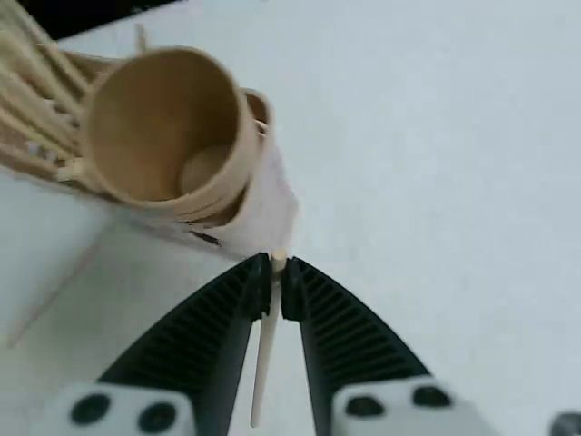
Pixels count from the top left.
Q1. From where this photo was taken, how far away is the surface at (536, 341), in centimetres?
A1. 30.6 centimetres.

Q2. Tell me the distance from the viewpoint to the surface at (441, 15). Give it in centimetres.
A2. 37.0 centimetres, roughly.

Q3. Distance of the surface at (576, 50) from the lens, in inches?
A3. About 13.9 inches.

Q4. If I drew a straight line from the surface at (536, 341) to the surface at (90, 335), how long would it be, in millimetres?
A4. The distance is about 346 millimetres.

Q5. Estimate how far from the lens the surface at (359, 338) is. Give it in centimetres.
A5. Around 9.7 centimetres.

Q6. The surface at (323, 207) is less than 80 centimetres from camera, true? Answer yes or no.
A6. yes

